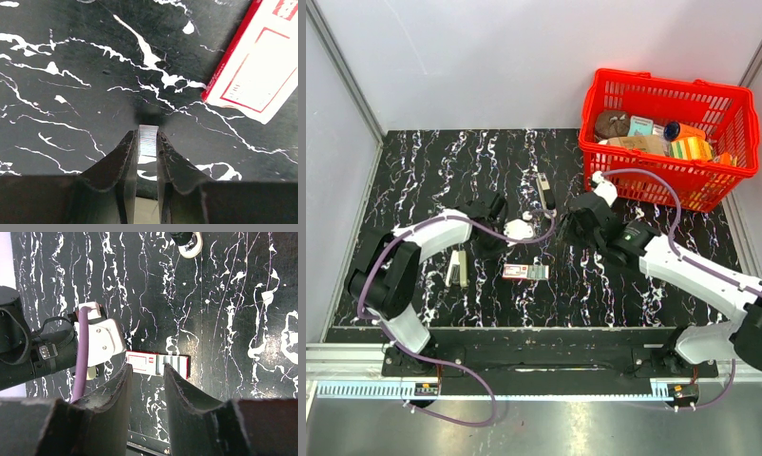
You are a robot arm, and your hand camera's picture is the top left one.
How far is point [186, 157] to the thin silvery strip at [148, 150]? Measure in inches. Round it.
1in
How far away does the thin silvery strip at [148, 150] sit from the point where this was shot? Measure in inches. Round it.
7in
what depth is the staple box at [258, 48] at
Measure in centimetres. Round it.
11cm
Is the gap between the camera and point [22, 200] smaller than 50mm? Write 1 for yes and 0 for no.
1
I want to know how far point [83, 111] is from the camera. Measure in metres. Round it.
0.16m
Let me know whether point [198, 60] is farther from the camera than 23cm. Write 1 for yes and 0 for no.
0
